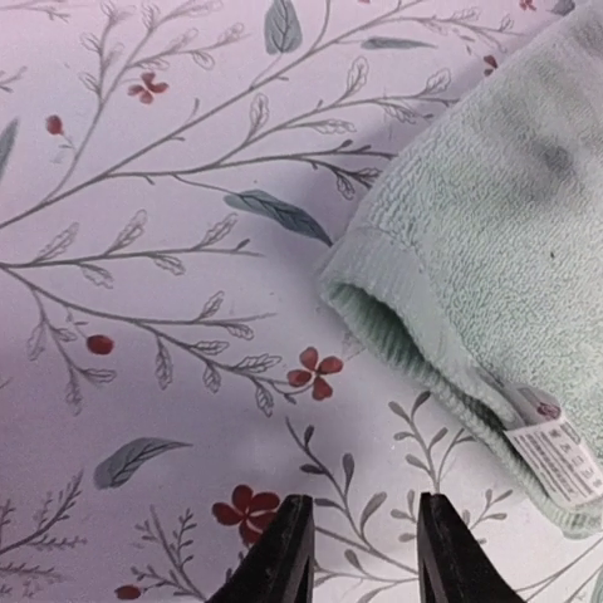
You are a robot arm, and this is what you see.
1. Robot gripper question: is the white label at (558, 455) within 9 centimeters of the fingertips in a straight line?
Yes
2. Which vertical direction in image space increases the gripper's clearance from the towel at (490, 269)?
down
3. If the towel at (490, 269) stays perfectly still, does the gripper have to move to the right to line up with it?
Yes
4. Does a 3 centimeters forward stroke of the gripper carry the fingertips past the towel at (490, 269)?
No
